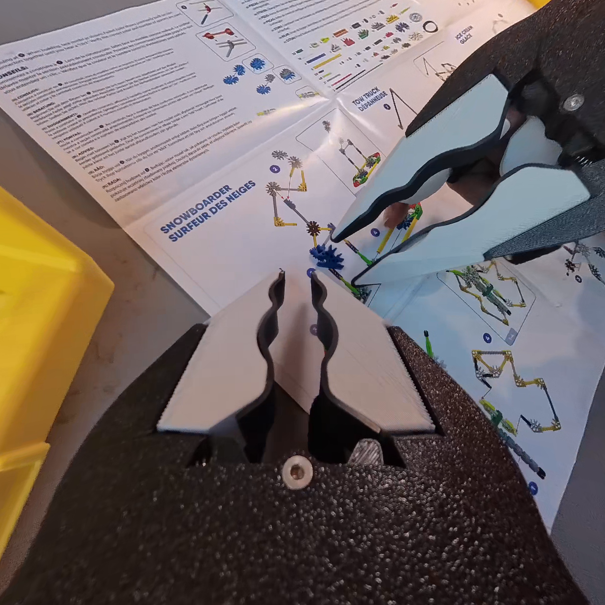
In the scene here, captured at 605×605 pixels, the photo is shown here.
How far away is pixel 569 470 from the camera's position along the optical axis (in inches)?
6.58

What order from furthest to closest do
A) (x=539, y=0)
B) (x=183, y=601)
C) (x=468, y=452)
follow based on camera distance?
1. (x=539, y=0)
2. (x=468, y=452)
3. (x=183, y=601)

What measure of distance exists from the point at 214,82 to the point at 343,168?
0.11 metres

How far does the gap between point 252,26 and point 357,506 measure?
0.32 metres

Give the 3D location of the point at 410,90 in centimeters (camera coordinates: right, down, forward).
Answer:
(9.9, -19.4, 24.6)

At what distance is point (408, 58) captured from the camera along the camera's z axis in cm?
25.9

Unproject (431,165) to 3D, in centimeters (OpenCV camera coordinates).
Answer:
(6.5, -6.9, 13.5)

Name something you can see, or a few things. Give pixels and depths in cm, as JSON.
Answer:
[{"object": "small blue toothed connector", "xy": [323, 255], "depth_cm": 17.1}, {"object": "white folded instruction sheet", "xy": [189, 120], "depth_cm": 18.0}, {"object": "grey table", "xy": [138, 265], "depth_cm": 14.5}, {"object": "yellow plastic bin", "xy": [33, 311], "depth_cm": 8.5}]

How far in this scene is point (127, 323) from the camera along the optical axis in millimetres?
136

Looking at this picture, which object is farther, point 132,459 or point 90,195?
point 90,195

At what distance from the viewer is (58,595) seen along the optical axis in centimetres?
3.8

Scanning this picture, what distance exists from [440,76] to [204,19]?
22.0 cm

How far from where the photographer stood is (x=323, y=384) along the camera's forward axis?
0.08 metres

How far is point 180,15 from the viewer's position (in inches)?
8.13

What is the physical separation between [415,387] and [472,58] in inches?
5.99

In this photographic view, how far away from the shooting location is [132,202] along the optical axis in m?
0.15

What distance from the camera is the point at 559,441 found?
0.563 feet

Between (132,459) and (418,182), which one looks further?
(418,182)
